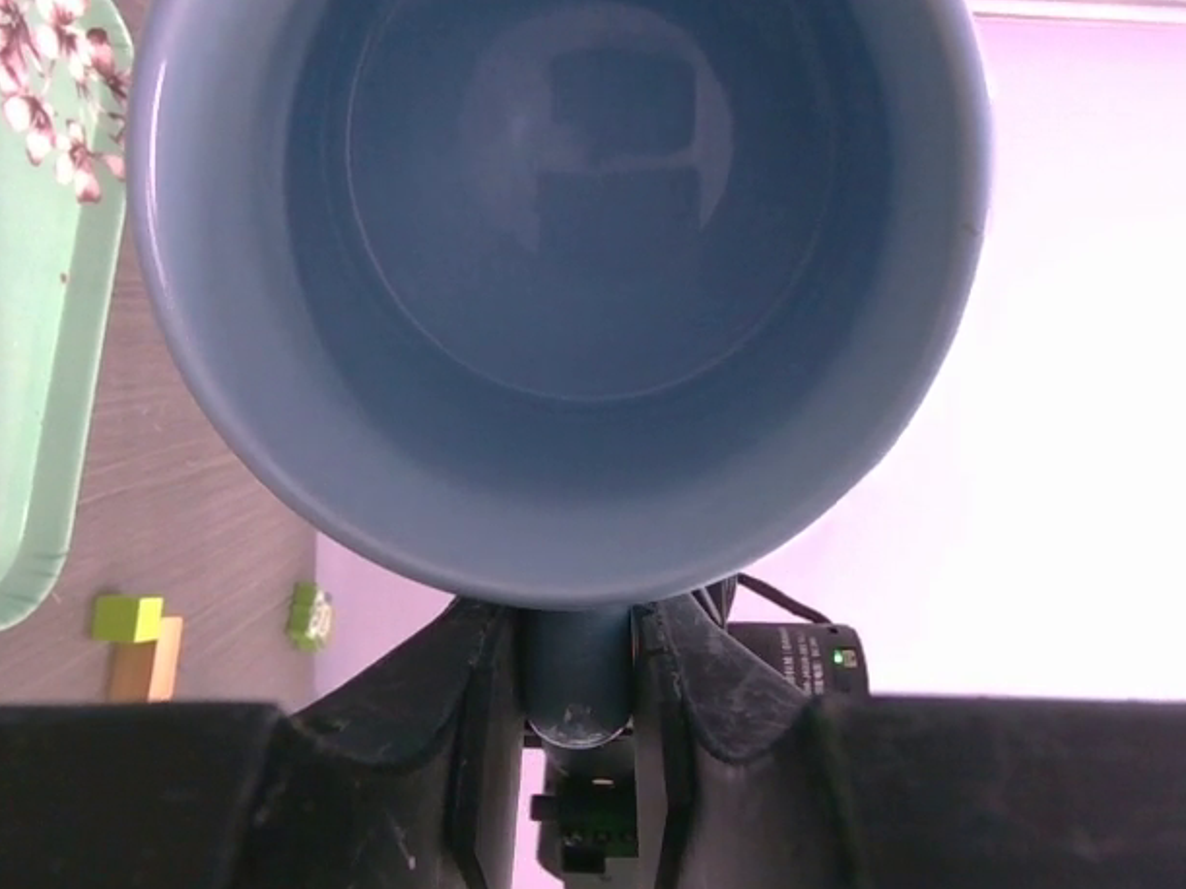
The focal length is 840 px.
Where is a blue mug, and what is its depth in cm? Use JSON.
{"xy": [561, 230], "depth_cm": 13.5}
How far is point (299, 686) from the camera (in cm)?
78.5
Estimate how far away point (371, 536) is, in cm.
10.0
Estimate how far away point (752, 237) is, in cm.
12.9
